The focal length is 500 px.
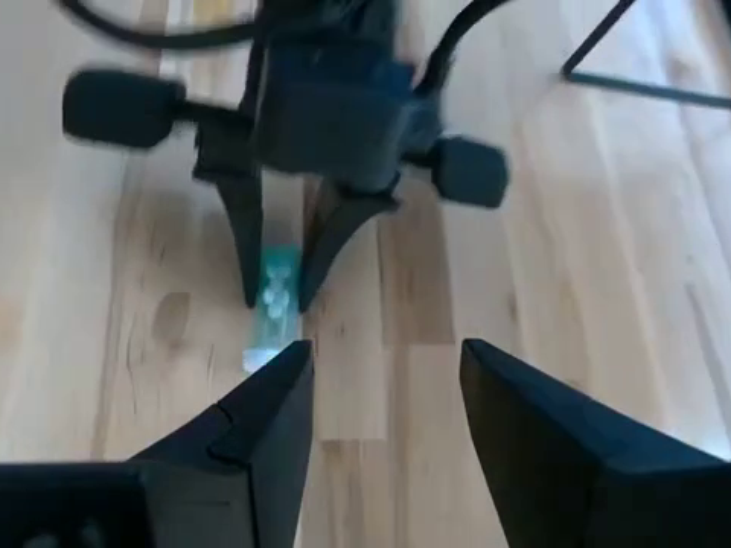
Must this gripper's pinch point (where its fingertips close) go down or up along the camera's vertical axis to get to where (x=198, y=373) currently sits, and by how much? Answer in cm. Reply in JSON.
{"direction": "down", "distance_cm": 3.0}

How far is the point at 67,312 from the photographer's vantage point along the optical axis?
0.230 meters

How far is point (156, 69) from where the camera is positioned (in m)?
0.291

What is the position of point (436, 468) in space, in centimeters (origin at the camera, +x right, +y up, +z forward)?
(3.6, -10.0, 25.4)

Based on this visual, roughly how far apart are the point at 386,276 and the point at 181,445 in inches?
8.96

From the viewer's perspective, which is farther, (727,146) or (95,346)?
(727,146)

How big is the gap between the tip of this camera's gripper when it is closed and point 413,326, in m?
0.171

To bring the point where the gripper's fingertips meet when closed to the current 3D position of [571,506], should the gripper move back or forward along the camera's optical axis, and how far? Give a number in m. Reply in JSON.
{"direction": "back", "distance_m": 0.044}

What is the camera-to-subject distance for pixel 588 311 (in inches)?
12.50

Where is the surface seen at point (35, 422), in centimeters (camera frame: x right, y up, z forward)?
(-14.5, -6.5, 21.0)

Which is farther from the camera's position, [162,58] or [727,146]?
[727,146]

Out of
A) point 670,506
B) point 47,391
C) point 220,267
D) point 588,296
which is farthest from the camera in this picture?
point 588,296

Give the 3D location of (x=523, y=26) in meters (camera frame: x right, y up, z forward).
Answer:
(0.126, 0.199, 0.400)

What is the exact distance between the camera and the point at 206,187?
0.896ft

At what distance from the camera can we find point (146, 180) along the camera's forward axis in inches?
10.43

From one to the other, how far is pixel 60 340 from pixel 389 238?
0.179m

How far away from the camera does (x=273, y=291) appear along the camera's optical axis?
256 mm

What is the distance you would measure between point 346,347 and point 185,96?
144 millimetres

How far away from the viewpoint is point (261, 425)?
6.7cm

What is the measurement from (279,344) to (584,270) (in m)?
0.207

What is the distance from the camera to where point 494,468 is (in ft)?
0.293

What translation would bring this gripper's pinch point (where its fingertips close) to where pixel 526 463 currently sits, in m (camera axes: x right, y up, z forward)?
(0.018, -0.011, -0.032)

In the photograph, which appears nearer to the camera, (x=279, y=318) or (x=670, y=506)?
(x=670, y=506)

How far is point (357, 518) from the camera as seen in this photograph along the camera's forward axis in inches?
9.23

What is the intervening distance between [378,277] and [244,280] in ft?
0.255

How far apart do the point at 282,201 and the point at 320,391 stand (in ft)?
0.359

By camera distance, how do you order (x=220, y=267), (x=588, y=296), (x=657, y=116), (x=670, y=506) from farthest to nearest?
(x=657, y=116), (x=588, y=296), (x=220, y=267), (x=670, y=506)
